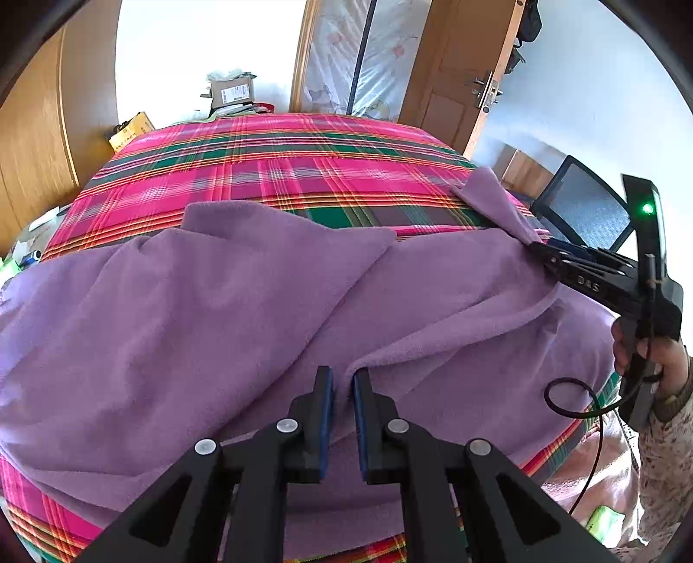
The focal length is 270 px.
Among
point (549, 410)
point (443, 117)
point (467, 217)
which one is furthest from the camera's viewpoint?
point (443, 117)

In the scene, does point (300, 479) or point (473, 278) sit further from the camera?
point (473, 278)

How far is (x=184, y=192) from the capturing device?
0.241 m

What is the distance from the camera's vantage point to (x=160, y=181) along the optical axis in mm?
254

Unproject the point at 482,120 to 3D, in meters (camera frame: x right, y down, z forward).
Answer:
(0.534, -0.709, 0.735)

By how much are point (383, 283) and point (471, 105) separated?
108.7 cm

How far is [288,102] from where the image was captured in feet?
3.549

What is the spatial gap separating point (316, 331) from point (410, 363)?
5.5 centimetres

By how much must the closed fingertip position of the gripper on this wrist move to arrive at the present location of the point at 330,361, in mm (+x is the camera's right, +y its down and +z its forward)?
(-7, -5, 7)

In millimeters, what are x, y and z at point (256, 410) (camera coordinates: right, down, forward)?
(-42, 51, 118)

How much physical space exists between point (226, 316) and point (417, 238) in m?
0.154

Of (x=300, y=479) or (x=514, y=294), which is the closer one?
(x=300, y=479)

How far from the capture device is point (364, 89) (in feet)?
4.410

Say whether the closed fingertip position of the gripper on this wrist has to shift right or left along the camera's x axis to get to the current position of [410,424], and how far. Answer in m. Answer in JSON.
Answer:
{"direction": "right", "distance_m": 0.022}

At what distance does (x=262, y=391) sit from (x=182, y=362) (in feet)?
0.146

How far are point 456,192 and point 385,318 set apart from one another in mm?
284

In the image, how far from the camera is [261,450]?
64mm

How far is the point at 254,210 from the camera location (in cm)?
15.1

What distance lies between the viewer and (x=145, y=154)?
0.306m

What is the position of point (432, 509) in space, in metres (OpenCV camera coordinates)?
(0.020, 0.046, 0.044)

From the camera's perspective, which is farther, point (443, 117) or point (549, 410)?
point (443, 117)

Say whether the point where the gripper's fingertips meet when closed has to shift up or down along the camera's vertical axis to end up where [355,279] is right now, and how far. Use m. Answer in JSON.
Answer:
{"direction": "up", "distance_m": 0.050}

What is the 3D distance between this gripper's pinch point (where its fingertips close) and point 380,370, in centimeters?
1.9

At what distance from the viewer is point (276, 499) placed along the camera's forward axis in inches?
1.92

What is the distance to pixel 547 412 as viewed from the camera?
141 mm

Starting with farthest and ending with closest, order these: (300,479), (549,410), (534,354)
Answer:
(534,354) → (549,410) → (300,479)
